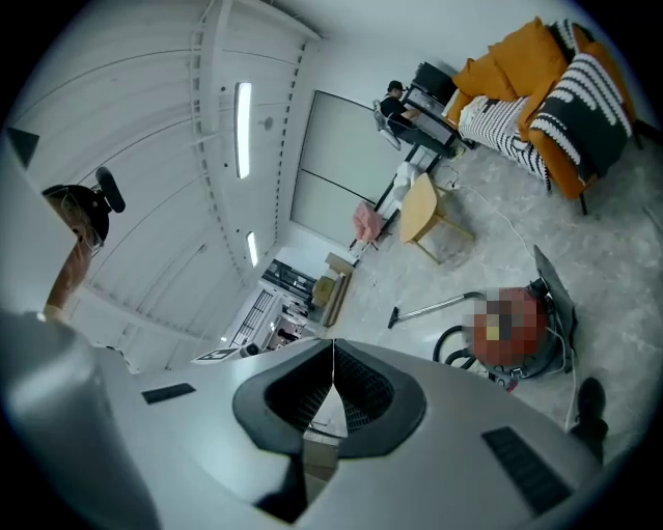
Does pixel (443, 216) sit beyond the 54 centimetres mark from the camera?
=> yes
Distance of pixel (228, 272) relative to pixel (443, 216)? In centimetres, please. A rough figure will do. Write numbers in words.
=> three hundred ninety-six centimetres
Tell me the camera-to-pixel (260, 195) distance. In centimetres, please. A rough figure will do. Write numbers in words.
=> three hundred twelve centimetres
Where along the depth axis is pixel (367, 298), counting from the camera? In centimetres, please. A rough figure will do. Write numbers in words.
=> two hundred eighty-four centimetres
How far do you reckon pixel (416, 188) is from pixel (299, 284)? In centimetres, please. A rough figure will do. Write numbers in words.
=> six hundred forty-one centimetres
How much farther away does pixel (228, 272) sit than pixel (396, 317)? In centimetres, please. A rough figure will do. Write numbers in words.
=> one hundred sixty-four centimetres
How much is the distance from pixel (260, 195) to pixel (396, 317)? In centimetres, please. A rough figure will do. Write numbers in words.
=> three hundred forty-four centimetres
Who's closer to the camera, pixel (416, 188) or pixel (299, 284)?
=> pixel (416, 188)
